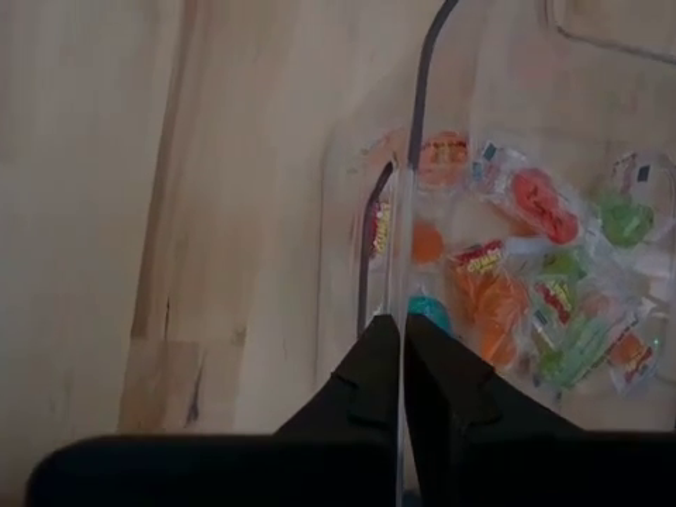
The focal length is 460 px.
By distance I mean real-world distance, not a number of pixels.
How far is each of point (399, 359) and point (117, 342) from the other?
14.4 cm

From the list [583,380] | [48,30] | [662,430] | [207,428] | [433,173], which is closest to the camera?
[48,30]

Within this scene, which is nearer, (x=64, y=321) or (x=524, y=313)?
(x=64, y=321)

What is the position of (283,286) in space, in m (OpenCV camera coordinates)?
(-0.024, 0.015, 0.203)

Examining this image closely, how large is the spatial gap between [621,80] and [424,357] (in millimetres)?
256

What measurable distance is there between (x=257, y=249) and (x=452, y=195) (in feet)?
0.327

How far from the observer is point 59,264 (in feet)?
0.573

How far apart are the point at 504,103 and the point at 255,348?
0.172 m

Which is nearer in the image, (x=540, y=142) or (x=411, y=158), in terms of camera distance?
(x=411, y=158)

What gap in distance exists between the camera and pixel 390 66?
0.209 meters

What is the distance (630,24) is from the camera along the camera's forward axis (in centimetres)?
25.2

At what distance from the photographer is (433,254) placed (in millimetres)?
221

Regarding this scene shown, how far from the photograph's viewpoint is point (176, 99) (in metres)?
0.182

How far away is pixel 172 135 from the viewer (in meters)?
0.183

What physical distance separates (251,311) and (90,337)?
0.063 meters

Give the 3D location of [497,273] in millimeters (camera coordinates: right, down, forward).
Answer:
(80, 10, 225)

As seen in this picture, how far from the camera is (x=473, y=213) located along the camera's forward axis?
0.751 feet

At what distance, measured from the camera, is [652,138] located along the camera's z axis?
0.266 meters

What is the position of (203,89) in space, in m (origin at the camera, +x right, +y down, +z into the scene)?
(-0.054, -0.066, 0.185)

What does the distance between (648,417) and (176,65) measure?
1.113 ft

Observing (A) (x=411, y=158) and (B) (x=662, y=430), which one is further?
(B) (x=662, y=430)

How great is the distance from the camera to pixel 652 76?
26.2 cm

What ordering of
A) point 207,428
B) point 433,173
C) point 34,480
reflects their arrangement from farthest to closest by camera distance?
point 433,173 → point 207,428 → point 34,480
